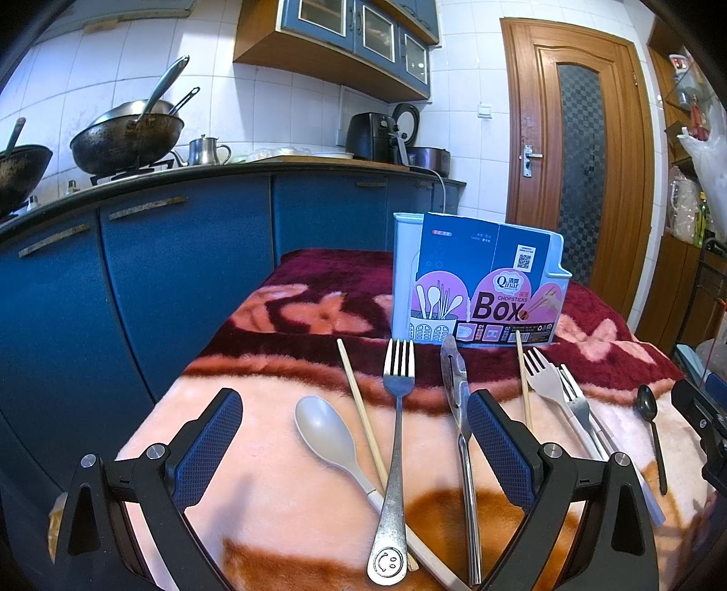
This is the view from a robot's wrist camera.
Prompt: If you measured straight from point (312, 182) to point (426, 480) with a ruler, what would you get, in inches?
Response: 26.8 in.

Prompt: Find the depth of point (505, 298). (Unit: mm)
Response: 227 mm.

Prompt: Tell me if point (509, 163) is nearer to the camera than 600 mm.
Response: No.

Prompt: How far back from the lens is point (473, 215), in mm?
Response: 1443 mm.

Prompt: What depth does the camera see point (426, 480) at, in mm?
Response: 129 mm.

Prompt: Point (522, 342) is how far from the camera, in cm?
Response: 25.1 cm.

